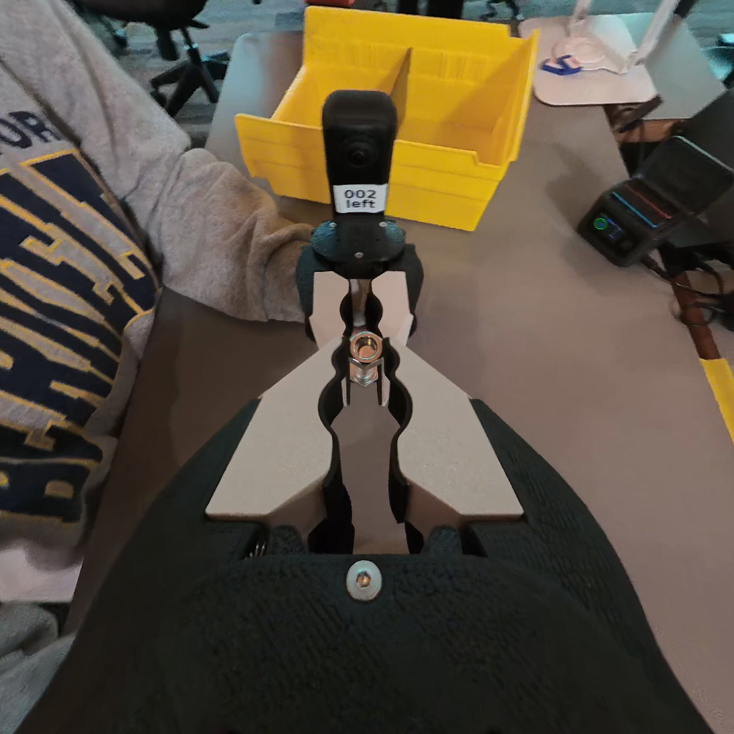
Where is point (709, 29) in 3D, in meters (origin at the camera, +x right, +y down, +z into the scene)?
(1.800, -1.772, 1.617)

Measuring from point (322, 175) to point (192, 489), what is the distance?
380 mm

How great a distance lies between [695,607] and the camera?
24.1 cm

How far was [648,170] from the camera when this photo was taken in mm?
323

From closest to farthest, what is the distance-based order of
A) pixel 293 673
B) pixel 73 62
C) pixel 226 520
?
pixel 293 673
pixel 226 520
pixel 73 62

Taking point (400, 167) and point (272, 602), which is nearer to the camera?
point (272, 602)

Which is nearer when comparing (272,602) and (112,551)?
(272,602)

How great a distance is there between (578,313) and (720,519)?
213 mm

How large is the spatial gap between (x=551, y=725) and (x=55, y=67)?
433mm

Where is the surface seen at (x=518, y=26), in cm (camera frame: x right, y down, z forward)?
(25.7, -57.8, 52.3)

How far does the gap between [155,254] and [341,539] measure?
359 millimetres

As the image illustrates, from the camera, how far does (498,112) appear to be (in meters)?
0.409

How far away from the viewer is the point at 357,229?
9.68 inches

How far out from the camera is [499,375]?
1.034ft

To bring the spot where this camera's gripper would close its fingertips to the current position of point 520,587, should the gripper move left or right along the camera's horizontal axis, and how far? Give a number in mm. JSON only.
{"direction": "right", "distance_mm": 25}

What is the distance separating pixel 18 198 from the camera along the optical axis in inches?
9.02

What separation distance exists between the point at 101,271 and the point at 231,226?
0.123m

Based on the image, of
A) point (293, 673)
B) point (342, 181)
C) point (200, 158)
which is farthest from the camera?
point (200, 158)

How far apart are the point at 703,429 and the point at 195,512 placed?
41.6cm

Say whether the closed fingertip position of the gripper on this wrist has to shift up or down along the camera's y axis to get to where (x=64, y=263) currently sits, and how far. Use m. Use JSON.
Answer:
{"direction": "up", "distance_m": 0.073}

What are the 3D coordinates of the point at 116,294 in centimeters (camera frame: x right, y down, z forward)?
(-24.7, -7.1, 30.4)

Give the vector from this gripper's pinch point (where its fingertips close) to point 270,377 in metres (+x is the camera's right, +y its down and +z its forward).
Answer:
(-0.102, 0.024, 0.172)

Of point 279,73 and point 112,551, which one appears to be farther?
point 279,73

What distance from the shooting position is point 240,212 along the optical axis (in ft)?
1.029

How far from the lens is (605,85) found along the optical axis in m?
0.457

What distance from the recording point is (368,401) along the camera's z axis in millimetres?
312

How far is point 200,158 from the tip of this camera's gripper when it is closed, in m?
0.320
